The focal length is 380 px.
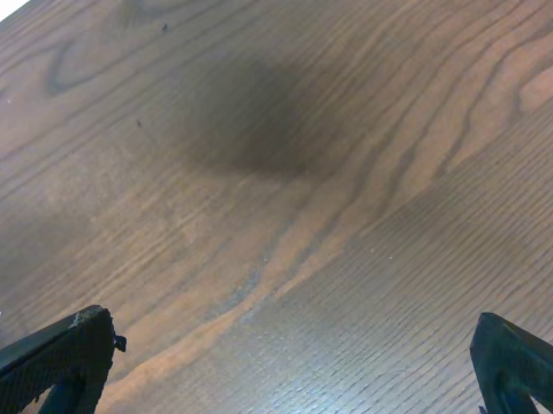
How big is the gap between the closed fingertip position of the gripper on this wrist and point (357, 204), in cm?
18.3

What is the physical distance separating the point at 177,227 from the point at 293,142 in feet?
0.355

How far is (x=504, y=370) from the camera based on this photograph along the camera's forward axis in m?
0.080

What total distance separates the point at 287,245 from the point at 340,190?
0.055 meters

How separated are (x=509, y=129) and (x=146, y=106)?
0.277m

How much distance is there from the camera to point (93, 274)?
289 mm

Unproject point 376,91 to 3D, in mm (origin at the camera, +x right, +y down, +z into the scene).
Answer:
(75, -87, 278)

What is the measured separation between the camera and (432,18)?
0.281m

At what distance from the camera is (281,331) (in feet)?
0.848

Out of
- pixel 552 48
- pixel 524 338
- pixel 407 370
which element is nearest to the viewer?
pixel 524 338

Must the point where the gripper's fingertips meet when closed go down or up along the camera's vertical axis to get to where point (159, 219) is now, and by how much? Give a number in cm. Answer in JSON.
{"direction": "up", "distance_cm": 2.5}

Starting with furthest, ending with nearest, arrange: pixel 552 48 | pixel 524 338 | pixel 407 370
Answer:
pixel 552 48 > pixel 407 370 > pixel 524 338

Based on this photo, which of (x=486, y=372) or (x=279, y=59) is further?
(x=279, y=59)

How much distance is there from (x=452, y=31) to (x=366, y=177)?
132mm

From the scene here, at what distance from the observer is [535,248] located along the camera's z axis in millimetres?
242

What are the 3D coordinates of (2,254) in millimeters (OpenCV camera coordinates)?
(-219, 38, 304)

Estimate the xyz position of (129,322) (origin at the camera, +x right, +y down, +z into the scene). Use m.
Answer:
(-0.108, 0.085, 0.277)

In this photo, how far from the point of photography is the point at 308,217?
0.885ft

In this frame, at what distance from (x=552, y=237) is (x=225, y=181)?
9.06 inches

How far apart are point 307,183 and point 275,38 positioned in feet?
0.405

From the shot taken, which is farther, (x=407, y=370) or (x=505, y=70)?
(x=505, y=70)

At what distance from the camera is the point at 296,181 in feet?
0.905

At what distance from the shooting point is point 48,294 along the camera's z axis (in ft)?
0.957

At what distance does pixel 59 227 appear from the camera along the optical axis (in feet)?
0.986

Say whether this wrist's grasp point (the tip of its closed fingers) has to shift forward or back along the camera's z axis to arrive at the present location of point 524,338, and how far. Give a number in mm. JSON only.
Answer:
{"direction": "back", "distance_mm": 21}

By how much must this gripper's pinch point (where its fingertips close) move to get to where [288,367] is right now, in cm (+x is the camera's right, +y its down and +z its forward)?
(0.6, 7.5, 15.9)

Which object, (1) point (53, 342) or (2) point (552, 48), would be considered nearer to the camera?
(1) point (53, 342)
